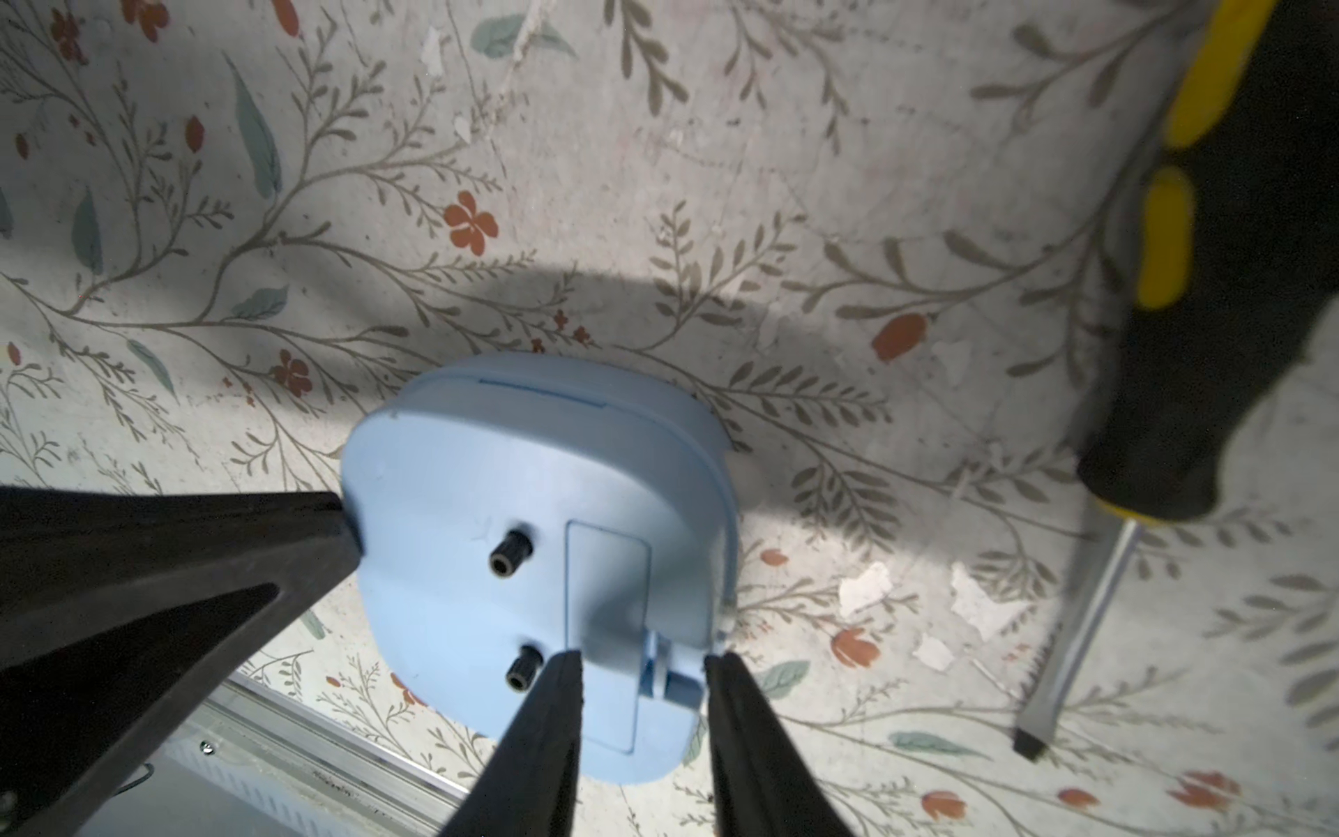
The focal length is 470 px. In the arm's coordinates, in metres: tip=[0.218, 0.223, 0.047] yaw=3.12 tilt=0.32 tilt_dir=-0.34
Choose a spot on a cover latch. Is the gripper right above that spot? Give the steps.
Cover latch: pixel (661, 662)
Spot straight below the gripper: (662, 648)
Error right in the image: about -0.001 m
Error up in the image: about -0.005 m
Image right, in the arm's axes = (cos(yaw), sin(yaw)) = (cos(3.12), sin(3.12)) = (-1.000, 0.022)
Image up, in the arm's axes = (-sin(yaw), cos(yaw)) = (-0.022, -1.000)
Move = error right * image right + error up * image up = -0.001 * (-1.000, 0.022) + (-0.005) * (-0.022, -1.000) = (0.001, 0.005) m
Goal = tip + move = (0.218, 0.223) + (0.001, 0.005) = (0.219, 0.228) m
Length of the move = sqrt(0.001^2 + 0.005^2) = 0.005 m
Lined up (within 0.02 m)? 0.005 < 0.02, so yes
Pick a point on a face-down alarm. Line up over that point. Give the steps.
Face-down alarm: pixel (464, 492)
Spot straight below the gripper: (662, 648)
Error right in the image: about -0.044 m
Error up in the image: about 0.029 m
Image right, in the arm's axes = (cos(yaw), sin(yaw)) = (cos(3.12), sin(3.12)) = (-1.000, 0.022)
Image up, in the arm's axes = (-sin(yaw), cos(yaw)) = (-0.022, -1.000)
Move = error right * image right + error up * image up = -0.044 * (-1.000, 0.022) + 0.029 * (-0.022, -1.000) = (0.043, -0.030) m
Goal = tip + move = (0.218, 0.223) + (0.043, -0.030) = (0.261, 0.193) m
Length of the move = sqrt(0.043^2 + (-0.030)^2) = 0.052 m
Lined up to begin with (within 0.02 m)? 0.052 >= 0.02, so no
